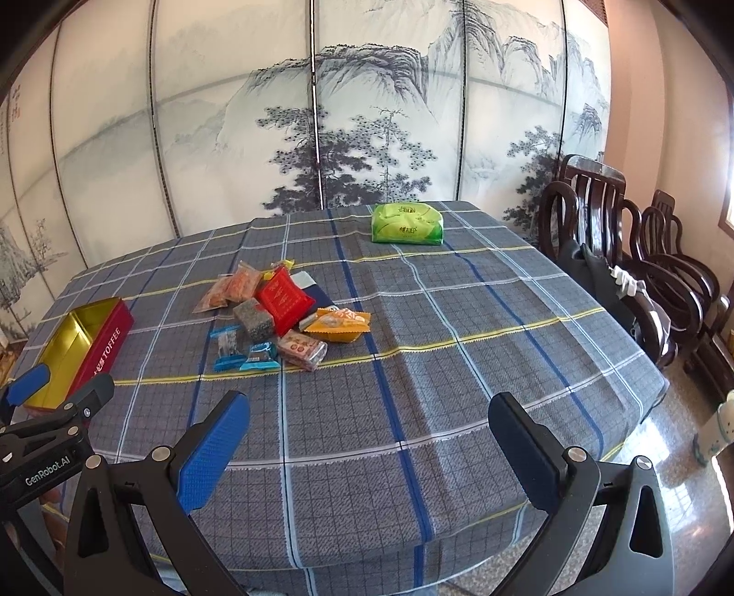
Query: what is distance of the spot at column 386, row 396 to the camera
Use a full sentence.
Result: The spot at column 386, row 396 has a depth from the camera of 272 mm.
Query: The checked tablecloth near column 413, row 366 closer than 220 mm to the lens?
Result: no
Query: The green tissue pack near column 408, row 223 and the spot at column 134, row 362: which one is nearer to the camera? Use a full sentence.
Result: Of the green tissue pack near column 408, row 223 and the spot at column 134, row 362, the shallower in depth is the spot at column 134, row 362.
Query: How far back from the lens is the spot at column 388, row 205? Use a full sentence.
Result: The spot at column 388, row 205 sits 525 mm from the camera.
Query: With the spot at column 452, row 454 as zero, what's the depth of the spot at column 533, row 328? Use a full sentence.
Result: Compared with the spot at column 452, row 454, the spot at column 533, row 328 is farther from the lens by 120 mm.
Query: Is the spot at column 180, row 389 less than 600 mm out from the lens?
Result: yes
